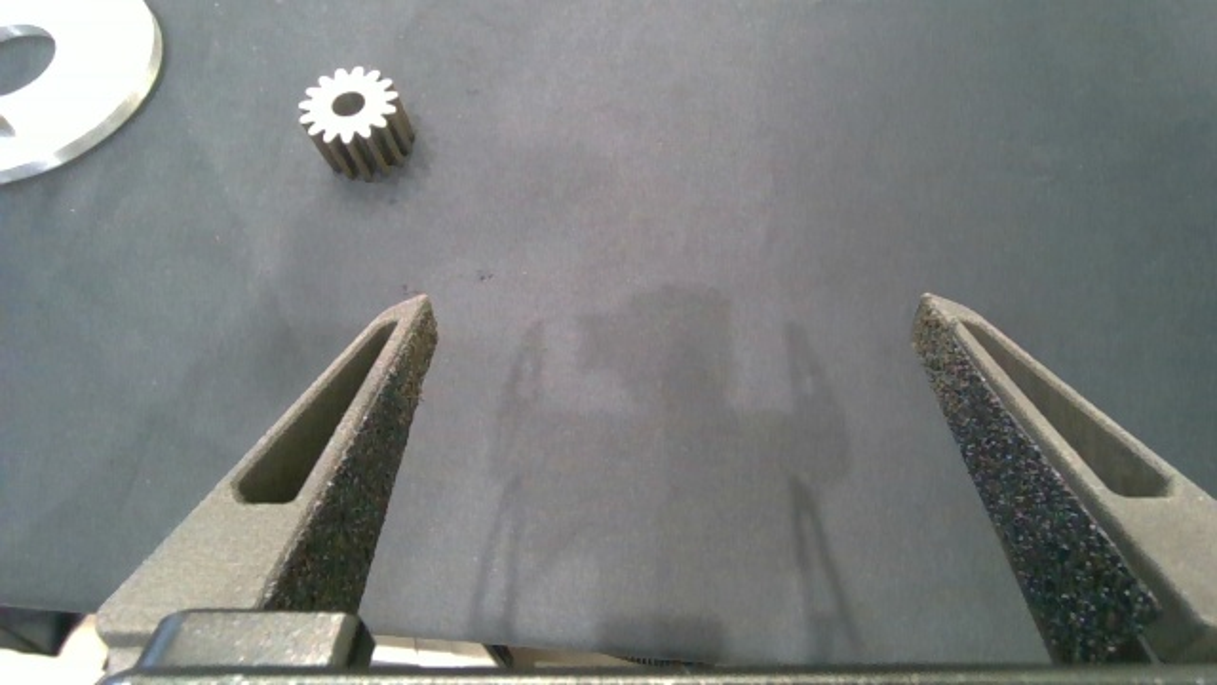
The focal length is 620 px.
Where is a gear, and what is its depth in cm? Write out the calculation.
Pixel: (352, 120)
Edges: (316, 146), (400, 98)
Apparent size = sqrt((400 - 316)^2 + (146 - 98)^2) = 97 px
Real size: about 4.1 cm
Distance = focal length * real size / apparent size = 620 * 4.1 / 97 = 26.2 cm
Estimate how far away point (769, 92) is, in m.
0.295
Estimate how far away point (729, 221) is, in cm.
26.7
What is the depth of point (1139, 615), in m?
0.068
